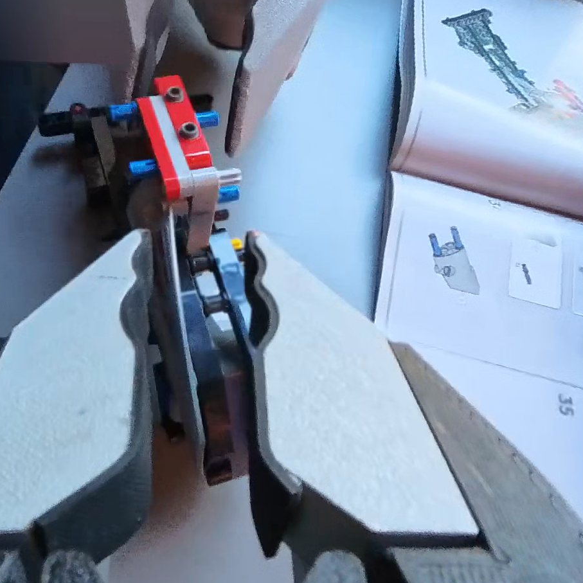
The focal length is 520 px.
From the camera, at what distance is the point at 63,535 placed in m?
0.061

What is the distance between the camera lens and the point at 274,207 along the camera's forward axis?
0.858 feet

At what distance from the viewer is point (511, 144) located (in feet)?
0.942

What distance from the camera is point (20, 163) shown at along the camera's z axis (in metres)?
0.231

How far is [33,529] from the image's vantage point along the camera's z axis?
0.059 metres

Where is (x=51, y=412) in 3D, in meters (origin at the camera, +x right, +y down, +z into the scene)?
(-0.037, 0.019, 0.074)

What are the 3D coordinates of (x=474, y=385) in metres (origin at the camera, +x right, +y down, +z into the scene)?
(0.077, 0.042, 0.247)

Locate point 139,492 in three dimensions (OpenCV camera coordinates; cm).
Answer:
(-2.2, 2.9, 7.1)

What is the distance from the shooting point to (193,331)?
148 mm

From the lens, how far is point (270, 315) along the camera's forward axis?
10.3 cm

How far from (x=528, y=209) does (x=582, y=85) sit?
111mm

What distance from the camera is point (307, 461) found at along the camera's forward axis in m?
0.074

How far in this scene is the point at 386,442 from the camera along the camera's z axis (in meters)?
0.079
